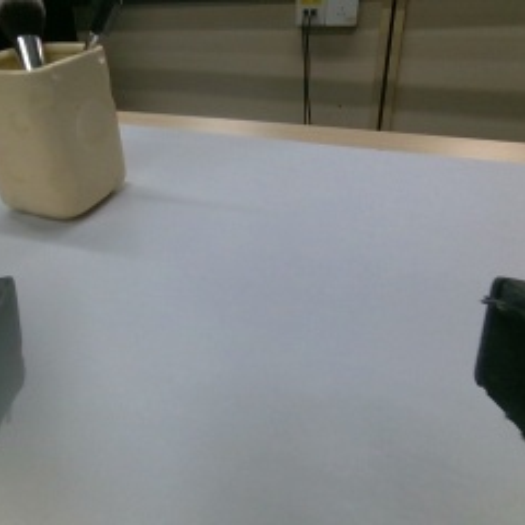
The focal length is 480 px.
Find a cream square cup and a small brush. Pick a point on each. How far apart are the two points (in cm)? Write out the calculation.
Cream square cup: at (42, 110), depth ≈ 30.0 cm
Small brush: at (29, 29), depth ≈ 34.2 cm
Gap in the image plane ≈ 7.6 cm
Depth gap = 34.2 - 30.0 = 4.2 cm
Distance = √(gap in the image plane² + depth gap²) = √(7.6² + 4.2²) = 8.7 cm
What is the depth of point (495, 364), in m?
0.08
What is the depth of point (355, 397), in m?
0.20
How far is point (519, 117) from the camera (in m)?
1.30
